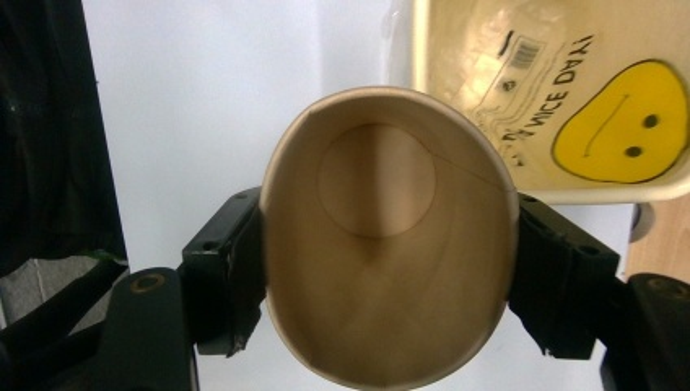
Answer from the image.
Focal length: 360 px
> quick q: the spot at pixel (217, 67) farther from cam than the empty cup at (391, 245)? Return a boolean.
True
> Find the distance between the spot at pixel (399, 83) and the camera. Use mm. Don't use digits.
Three hundred seventeen millimetres.
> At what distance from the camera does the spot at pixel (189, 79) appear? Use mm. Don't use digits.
Three hundred twenty-one millimetres.
